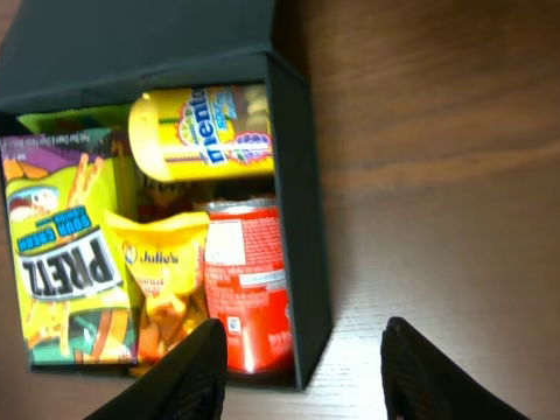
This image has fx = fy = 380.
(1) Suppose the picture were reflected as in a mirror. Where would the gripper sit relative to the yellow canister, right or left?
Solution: left
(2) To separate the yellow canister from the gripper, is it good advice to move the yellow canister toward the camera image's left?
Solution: yes
